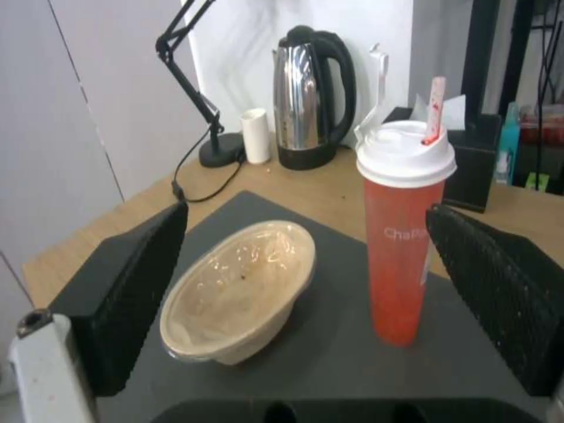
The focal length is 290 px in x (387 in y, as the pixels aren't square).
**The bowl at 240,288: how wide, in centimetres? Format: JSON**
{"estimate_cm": 13.4}

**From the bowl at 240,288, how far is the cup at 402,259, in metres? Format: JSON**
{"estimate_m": 0.227}

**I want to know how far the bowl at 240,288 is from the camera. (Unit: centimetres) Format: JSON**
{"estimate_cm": 41.6}

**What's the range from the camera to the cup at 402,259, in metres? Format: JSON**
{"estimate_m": 0.291}

